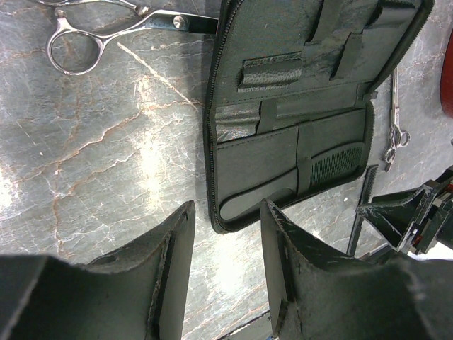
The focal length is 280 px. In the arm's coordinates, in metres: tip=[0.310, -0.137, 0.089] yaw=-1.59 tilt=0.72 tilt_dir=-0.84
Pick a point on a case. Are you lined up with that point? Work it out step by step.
Case: pixel (299, 66)
Spot straight below the gripper: (170, 159)
Offset right in the picture ≈ 0.099 m
Offset up in the picture ≈ 0.065 m
Picture right, in the arm's axes = (cos(yaw), sin(yaw)) = (cos(-1.59), sin(-1.59)) = (-0.019, -1.000)
Picture up, in the arm's axes = (-sin(yaw), cos(yaw)) = (1.000, -0.019)
Move = offset right · picture right + offset up · picture up = 0.099 · (-0.019, -1.000) + 0.065 · (1.000, -0.019) = (0.063, -0.100) m
New position = tip + move = (0.310, -0.137) + (0.063, -0.100) = (0.373, -0.237) m
Length of the move = √(0.063² + (-0.100)²) = 0.118 m
Lined up (within 0.02 m)? 0.118 ≥ 0.02, so no
